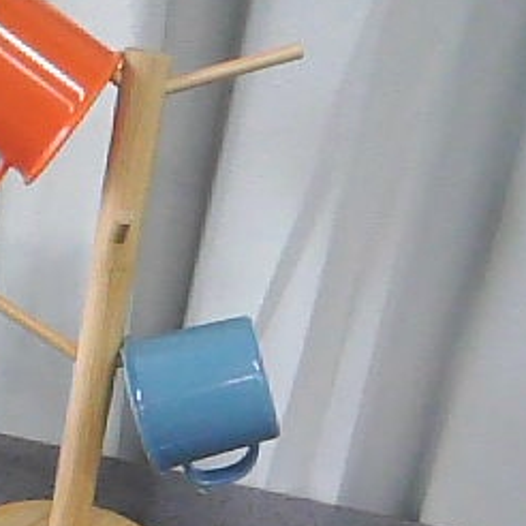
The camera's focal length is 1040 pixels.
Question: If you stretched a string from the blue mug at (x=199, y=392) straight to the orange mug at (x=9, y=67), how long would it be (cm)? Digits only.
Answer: 17.2

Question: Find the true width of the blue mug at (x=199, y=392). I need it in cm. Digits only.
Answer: 6.6

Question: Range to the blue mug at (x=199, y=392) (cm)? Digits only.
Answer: 50.9

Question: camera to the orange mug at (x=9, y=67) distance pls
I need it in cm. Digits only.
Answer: 45.0

